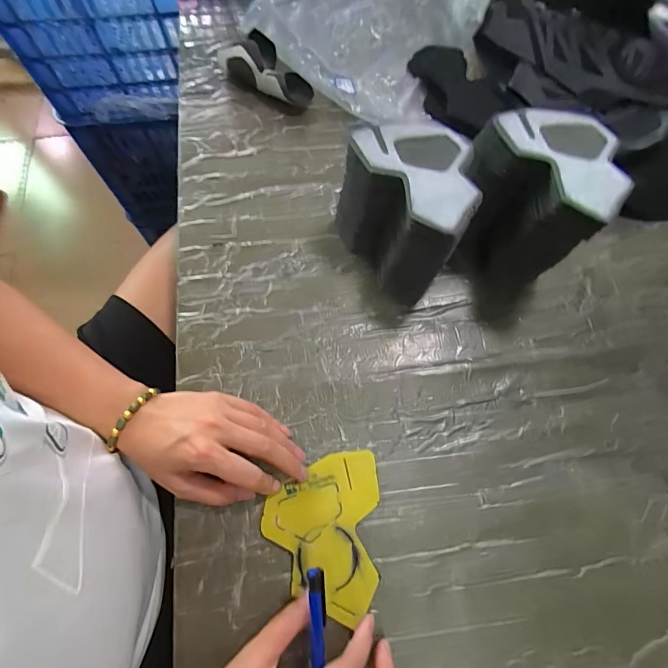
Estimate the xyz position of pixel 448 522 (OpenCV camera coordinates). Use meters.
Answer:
(0.098, 0.162, 0.347)

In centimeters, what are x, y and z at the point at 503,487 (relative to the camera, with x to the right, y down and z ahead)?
(15.0, 13.6, 35.8)

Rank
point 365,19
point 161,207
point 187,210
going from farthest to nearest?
point 161,207 → point 365,19 → point 187,210

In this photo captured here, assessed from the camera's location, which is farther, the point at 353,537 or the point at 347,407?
the point at 347,407

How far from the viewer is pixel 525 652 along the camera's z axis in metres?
0.31

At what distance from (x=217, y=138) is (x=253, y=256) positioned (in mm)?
168

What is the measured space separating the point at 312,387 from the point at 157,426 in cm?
13.6

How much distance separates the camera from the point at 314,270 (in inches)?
16.85

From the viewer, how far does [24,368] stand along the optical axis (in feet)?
1.02

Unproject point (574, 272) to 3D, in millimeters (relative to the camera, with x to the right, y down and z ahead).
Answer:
(261, -66, 436)

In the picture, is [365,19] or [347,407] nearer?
[347,407]

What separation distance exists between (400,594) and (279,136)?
0.49m

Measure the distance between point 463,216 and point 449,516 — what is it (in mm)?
253

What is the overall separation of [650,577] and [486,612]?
0.469 feet

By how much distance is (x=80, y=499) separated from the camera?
0.25 m

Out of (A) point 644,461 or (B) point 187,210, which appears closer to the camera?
(A) point 644,461

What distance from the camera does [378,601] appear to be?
12.70 inches

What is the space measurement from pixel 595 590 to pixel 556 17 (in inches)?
24.17

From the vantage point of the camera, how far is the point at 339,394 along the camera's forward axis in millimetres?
384

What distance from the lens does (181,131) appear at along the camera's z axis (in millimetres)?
483

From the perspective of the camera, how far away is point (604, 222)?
30.8cm

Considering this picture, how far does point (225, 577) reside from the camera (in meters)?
0.33

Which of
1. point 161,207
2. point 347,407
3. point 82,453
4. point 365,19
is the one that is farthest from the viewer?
point 161,207
